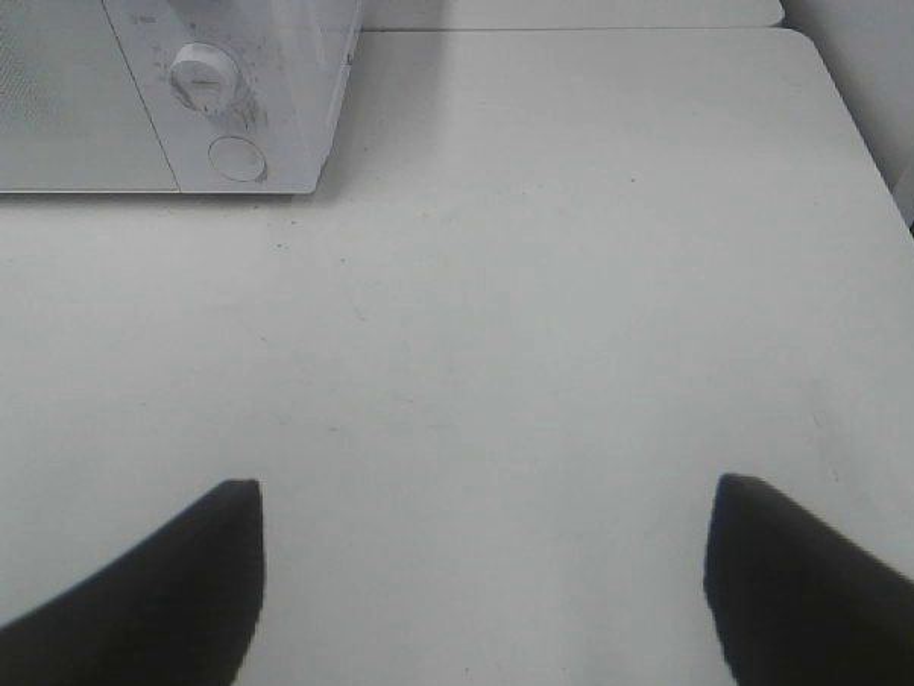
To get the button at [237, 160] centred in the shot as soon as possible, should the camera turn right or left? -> left
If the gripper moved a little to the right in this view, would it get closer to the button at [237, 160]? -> no
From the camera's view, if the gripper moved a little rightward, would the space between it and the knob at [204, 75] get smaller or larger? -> larger
